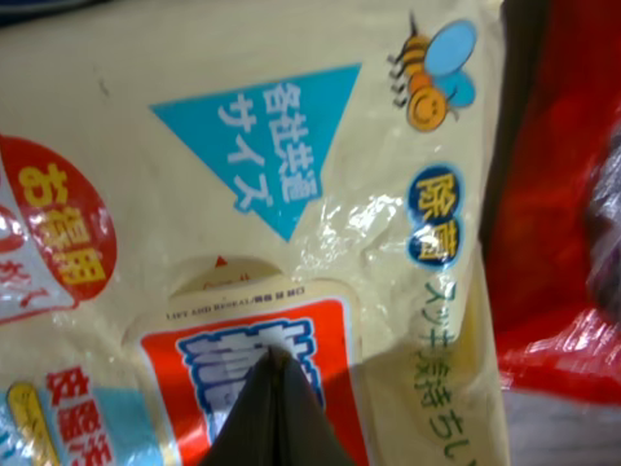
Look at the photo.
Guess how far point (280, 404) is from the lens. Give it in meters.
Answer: Roughly 0.074 m from the viewpoint.
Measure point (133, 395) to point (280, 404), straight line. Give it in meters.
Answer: Close to 0.040 m.
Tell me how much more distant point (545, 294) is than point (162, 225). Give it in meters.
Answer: Close to 0.027 m.
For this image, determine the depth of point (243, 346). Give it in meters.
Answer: Point (243, 346) sits about 0.092 m away.
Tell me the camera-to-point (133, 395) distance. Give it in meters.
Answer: Roughly 0.093 m from the viewpoint.
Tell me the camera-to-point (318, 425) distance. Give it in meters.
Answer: Point (318, 425) sits about 0.065 m away.
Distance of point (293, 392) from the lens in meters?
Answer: Approximately 0.075 m.
